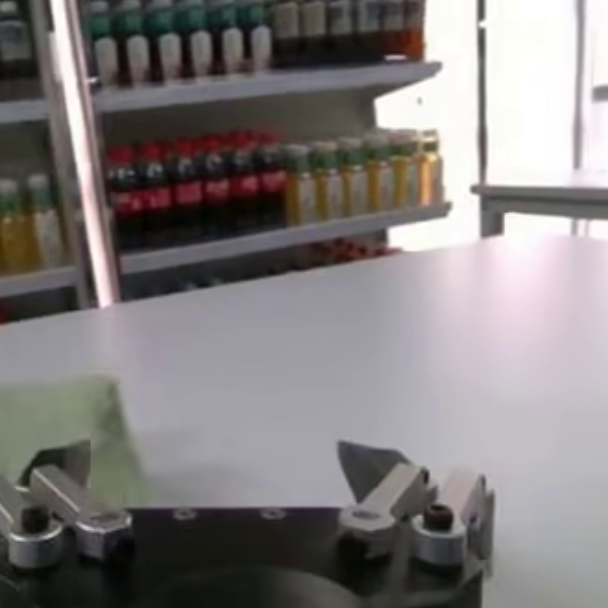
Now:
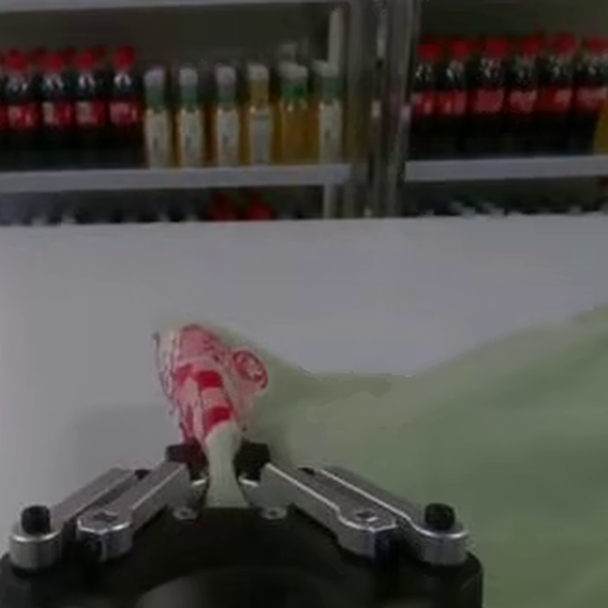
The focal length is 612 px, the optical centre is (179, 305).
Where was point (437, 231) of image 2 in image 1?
[42, 330]
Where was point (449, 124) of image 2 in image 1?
[159, 217]
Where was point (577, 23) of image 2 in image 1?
[263, 120]
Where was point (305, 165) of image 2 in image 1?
[33, 272]
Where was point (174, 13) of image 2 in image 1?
out of view
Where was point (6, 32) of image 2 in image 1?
out of view
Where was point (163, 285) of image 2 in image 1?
out of view
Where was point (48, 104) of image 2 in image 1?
out of view
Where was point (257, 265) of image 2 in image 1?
out of view
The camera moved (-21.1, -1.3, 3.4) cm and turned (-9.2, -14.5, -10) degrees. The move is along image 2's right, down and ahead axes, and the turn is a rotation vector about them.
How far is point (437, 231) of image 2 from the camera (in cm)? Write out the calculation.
Same point in image 1: (42, 330)
Lens distortion: small
With the camera's turn undone = (42, 330) rotated by (9.2, 14.5, 10) degrees = (205, 221)
Parallax in x = 205 - 437 = -232 px
Pixels from centre = 205 - 179 = 26 px
Depth = (focal length * move right - pixels from centre * move ahead) / parallax = (612 * (-21.1) - 26 * 3.4) / (-232) = (-12913.2 - 88.4) / (-232) = -13001.6 / (-232) = 56.0 cm
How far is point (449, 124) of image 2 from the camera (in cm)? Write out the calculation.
Same point in image 1: (159, 217)
Lens distortion: small
With the camera's turn undone = (159, 217) rotated by (9.2, 14.5, 10) degrees = (344, 121)
Parallax in x = 344 - 449 = -105 px
Pixels from centre = 344 - 179 = 165 px
Depth = (focal length * move right - pixels from centre * move ahead) / parallax = (612 * (-21.1) - 165 * 3.4) / (-105) = (-12913.2 - 561) / (-105) = -13474.2 / (-105) = 128.3 cm
